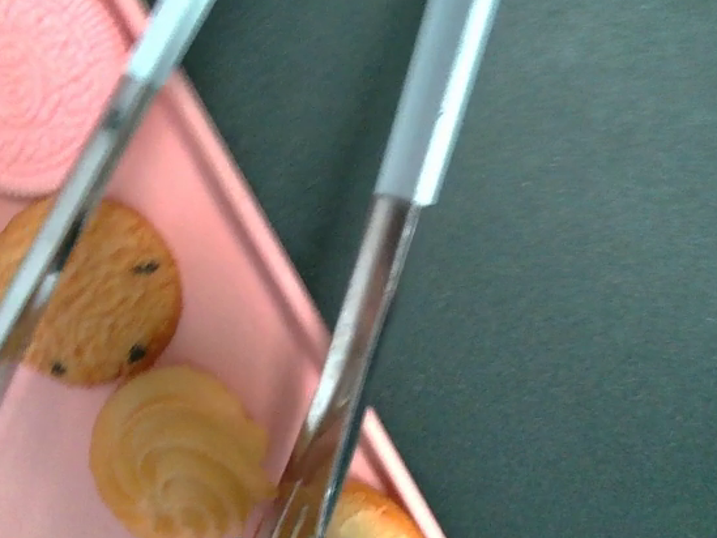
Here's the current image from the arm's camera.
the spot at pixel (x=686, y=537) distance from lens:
13 cm.
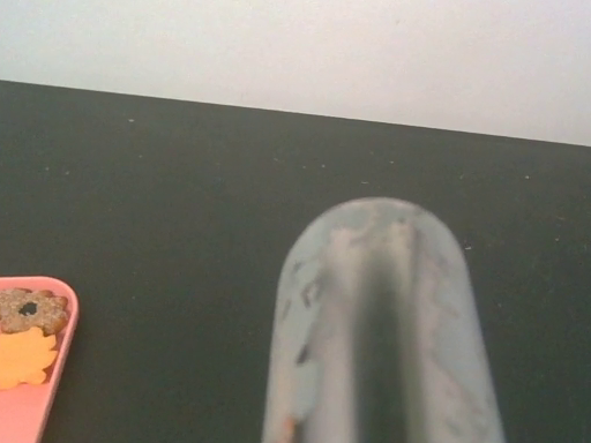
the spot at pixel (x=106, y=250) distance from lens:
41 cm.
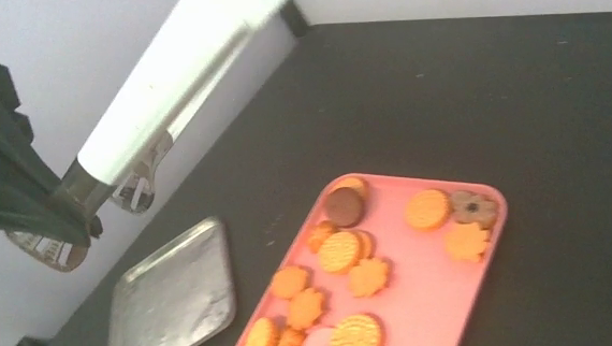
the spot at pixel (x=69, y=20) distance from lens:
71 cm.
